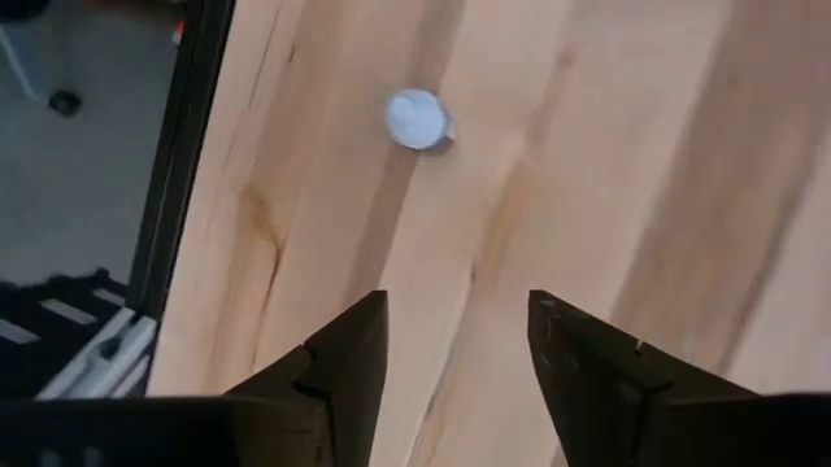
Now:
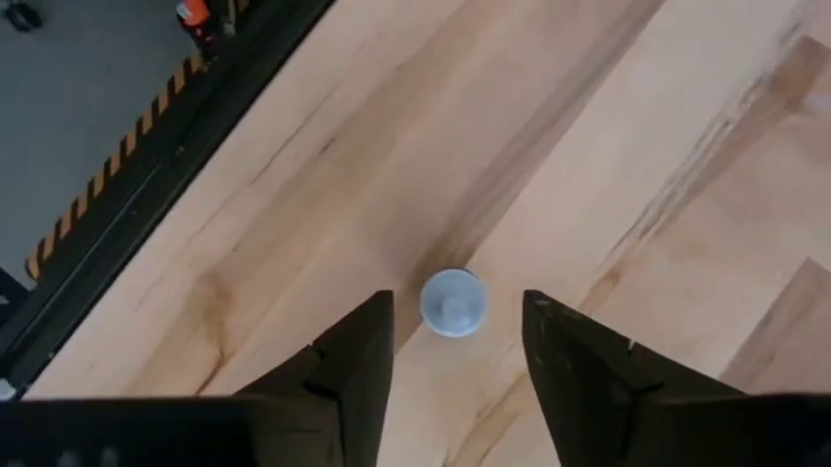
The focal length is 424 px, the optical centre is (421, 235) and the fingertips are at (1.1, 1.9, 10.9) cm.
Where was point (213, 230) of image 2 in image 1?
[235, 159]
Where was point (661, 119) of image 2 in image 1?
out of view
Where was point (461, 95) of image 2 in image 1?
out of view
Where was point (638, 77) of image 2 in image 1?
out of view
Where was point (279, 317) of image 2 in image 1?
[307, 201]
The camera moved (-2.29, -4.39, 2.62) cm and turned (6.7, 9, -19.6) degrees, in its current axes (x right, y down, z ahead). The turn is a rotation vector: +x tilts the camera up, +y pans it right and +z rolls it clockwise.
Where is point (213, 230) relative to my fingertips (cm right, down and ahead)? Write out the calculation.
In image 1: (235, 159)
Lens distortion: small
Corrected for the turn = (235, 159) rotated by (-6.7, -9, 19.6) degrees = (187, 132)
Disparity in y = 132 − 230 = -98 px
Pixels from centre = 132 − 235 = -103 px
Depth = (focal length × move down − pixels from centre × move ahead) / disparity = (424 × (-4.39) − (-103) × 2.62) / (-98) = (-1861.36 − (-269.86)) / (-98) = -1591.5 / (-98) = 16.2 cm
Right of the camera = (x − centre x) × depth / focal length = (213 − 421) × 16.2 / 424 = -7.9 cm
Down from the camera = (y − centre y) × depth / focal length = (230 − 235) × 16.2 / 424 = -0.2 cm
From the fingertips = (right, down, depth) − fingertips = (-7.9, -0.2, 16.2) − (1.1, 1.9, 10.9) = (-9.0, -2.1, 5.3) cm
Between the fingers? no
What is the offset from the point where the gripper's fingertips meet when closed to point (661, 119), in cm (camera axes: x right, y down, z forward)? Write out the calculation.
In image 1: out of view, so can't triangulate
Depth by eye ≈ 15.1 cm
Right of the camera ≈ 8.7 cm
Down from the camera ≈ -4.2 cm
From the fingertips = (right, down, depth) − fingertips = (8.7, -4.2, 15.1) − (1.1, 1.9, 10.9) = (7.6, -6.1, 4.2) cm
Between the fingers? no
